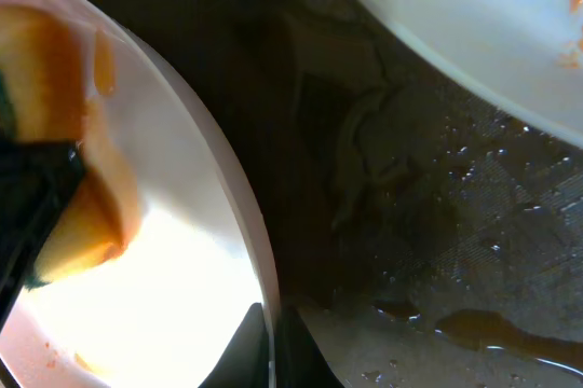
**what in-plane offset gets the end effector aligned with the top plate located at (495, 43) in the wrist cam view
[inches]**
1.6 inches to the right and 2.7 inches up

**How far is the brownish puddle located at (477, 329) from the end effector fingertips? [inches]**
2.0 inches

